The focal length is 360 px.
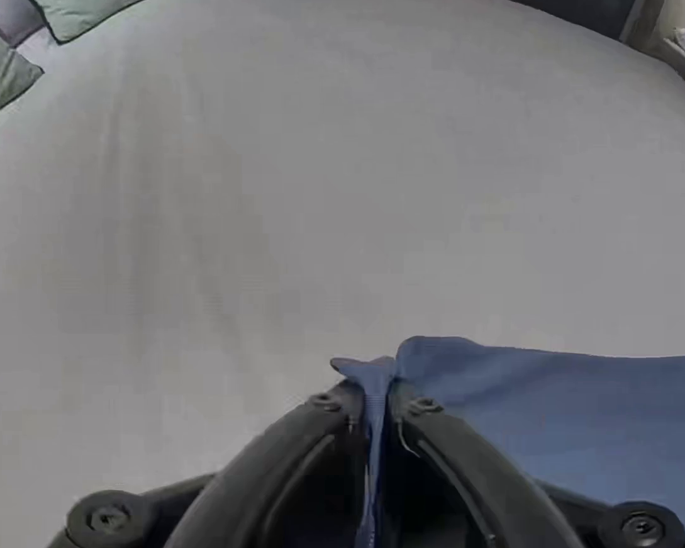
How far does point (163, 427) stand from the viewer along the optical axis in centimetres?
14.5

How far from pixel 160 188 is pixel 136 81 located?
0.190 meters

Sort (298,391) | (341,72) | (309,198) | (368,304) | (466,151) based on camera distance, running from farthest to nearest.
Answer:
(341,72) → (466,151) → (309,198) → (368,304) → (298,391)

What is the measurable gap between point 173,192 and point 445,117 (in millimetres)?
235

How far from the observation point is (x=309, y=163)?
9.57 inches

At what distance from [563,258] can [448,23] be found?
0.482 metres

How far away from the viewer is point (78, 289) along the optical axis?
17.6 centimetres

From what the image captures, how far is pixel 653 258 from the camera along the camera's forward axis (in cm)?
21.7

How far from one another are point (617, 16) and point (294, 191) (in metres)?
3.039

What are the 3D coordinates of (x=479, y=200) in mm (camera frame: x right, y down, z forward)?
(97, -51, 236)

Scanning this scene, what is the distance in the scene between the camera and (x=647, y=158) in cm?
30.4

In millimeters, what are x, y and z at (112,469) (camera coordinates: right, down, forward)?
(-108, 92, 130)

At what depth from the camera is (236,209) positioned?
0.709 feet

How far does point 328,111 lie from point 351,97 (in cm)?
3.4

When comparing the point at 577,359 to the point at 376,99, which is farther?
the point at 376,99

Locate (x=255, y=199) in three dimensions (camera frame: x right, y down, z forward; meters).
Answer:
(-0.056, -0.046, 0.221)

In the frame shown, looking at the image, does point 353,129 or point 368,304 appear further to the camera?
point 353,129

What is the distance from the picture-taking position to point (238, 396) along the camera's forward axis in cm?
15.6

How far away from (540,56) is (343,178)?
46.8 cm

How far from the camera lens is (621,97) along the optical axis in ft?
1.324

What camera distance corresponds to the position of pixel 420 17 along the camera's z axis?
47.3cm

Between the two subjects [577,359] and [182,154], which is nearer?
[577,359]

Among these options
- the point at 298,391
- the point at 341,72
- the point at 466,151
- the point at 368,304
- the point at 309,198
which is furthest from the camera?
the point at 341,72
